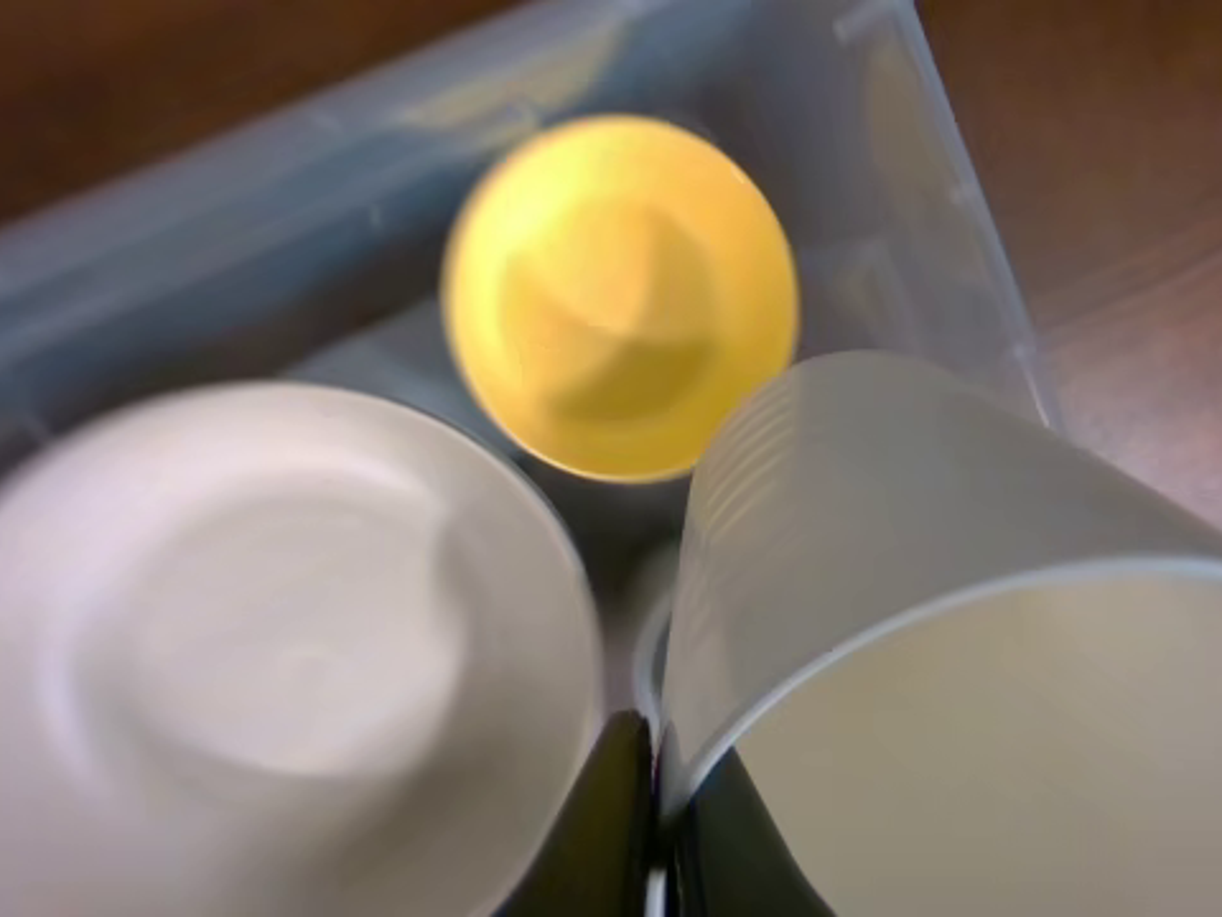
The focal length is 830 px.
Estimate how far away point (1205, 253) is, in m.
0.415
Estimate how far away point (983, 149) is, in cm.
37.8
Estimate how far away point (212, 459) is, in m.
0.271
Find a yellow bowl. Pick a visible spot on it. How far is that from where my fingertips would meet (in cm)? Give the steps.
Where the fingertips would meet: at (664, 753), depth ~ 9.5 cm
Yellow bowl: at (622, 294), depth ~ 31.7 cm
Forward = object depth - fingertip depth = 31.7 - 9.5 = 22.2 cm
Right of the fingertips ~ -1.8 cm
Down from the fingertips ~ -9.7 cm
Distance = sqrt(forward**2 + right**2 + down**2) = sqrt(22.2**2 + (-1.8)**2 + (-9.7)**2) = 24.3 cm
